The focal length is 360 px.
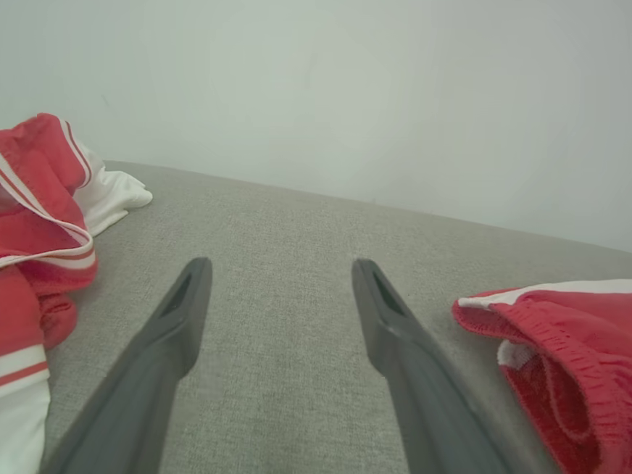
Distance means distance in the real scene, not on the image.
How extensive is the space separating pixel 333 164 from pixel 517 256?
0.322 metres

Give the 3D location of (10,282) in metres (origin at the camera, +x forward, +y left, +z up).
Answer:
(0.149, 0.149, -0.022)

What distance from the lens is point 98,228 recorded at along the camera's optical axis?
271 millimetres

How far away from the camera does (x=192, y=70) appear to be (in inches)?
20.77

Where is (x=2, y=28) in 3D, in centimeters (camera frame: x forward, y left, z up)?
(47.8, 48.2, 32.7)

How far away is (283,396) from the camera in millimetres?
184

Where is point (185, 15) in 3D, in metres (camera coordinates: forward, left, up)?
(0.494, 0.188, 0.320)

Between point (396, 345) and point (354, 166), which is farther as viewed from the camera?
point (354, 166)

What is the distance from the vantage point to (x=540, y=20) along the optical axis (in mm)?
522

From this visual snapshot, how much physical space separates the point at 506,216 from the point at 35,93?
2.728 ft

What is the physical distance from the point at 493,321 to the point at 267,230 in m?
0.190

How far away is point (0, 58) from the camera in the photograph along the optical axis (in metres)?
0.497

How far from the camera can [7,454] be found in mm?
124

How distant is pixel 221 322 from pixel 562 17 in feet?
2.013

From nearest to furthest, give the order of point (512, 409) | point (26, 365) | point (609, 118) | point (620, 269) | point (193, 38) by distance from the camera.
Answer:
point (26, 365), point (512, 409), point (620, 269), point (193, 38), point (609, 118)

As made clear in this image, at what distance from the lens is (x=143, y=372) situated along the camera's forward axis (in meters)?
0.064

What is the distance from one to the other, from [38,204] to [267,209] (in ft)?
0.666

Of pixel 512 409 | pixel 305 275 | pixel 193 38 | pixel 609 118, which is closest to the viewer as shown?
pixel 512 409

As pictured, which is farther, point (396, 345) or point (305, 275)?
point (305, 275)

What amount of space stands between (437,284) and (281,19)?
0.431 m

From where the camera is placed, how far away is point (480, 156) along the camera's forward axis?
1.997ft

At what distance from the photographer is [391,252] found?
326mm

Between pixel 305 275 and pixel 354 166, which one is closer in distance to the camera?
pixel 305 275
